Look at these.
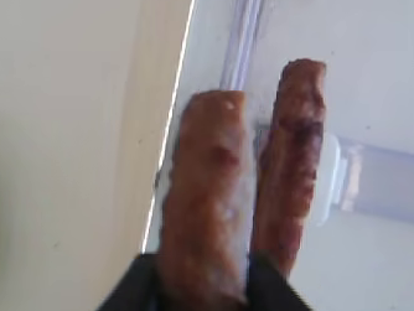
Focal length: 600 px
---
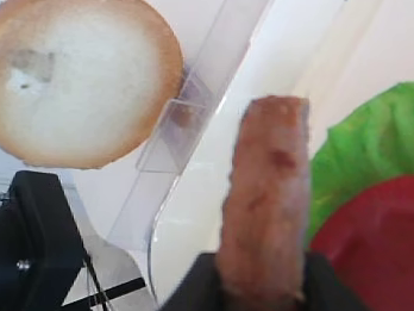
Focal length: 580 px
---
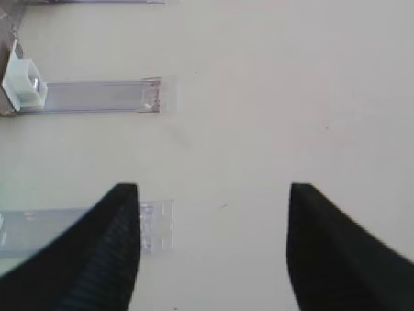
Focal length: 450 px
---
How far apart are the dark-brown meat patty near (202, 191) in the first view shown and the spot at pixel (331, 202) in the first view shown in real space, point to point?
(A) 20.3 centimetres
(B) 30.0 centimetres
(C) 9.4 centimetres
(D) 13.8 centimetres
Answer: A
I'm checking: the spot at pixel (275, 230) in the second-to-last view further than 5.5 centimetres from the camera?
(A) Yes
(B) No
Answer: A
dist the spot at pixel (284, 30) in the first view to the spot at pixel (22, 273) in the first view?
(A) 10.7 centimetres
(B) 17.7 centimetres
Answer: B
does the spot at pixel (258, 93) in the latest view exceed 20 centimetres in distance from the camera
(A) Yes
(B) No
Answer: A
